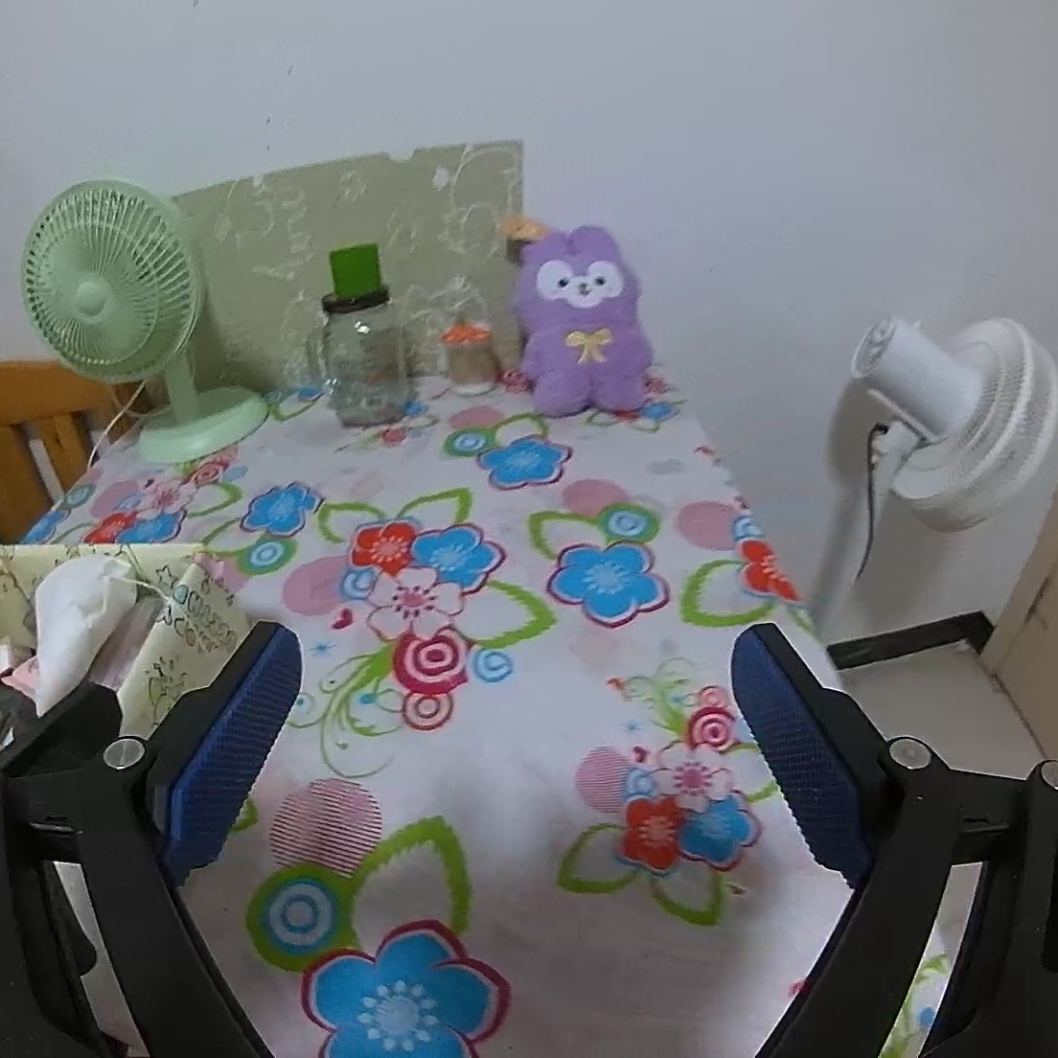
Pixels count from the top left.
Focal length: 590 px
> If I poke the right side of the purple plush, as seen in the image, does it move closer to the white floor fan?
No.
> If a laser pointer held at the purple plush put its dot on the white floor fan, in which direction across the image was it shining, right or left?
Right.
